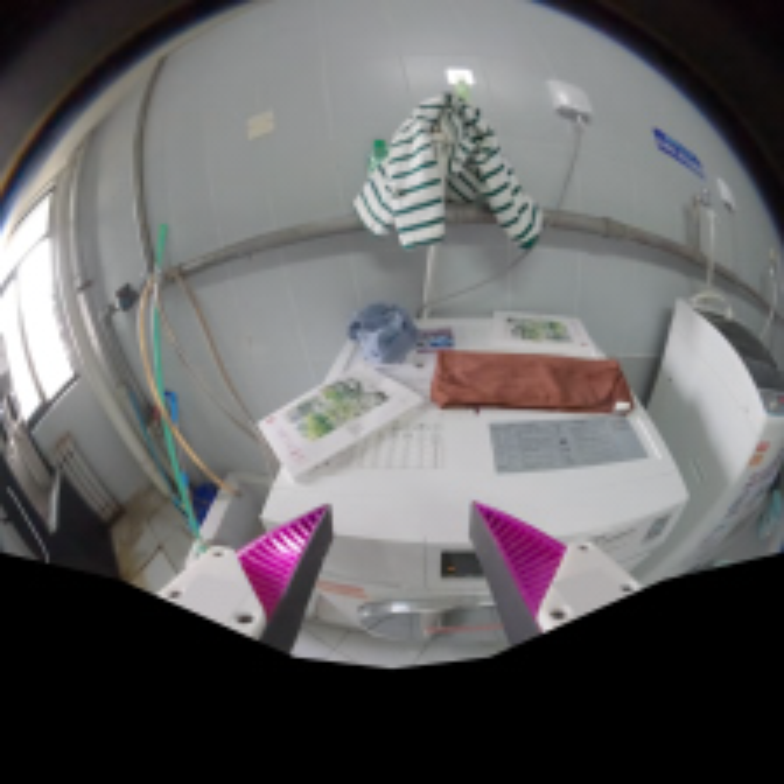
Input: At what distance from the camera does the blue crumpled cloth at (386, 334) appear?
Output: roughly 63.6 cm
